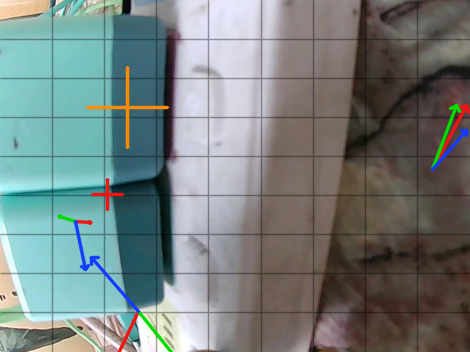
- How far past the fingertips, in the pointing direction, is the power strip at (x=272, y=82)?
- around 0.3 inches
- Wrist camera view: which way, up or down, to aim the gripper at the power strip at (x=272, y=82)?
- up
